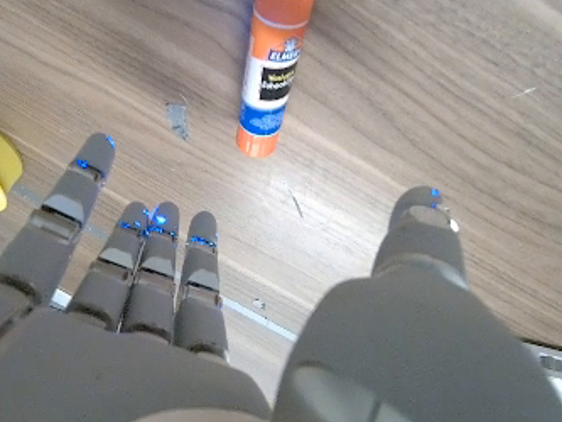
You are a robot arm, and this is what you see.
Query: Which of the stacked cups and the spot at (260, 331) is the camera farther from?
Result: Not in view.
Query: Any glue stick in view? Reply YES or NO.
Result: YES.
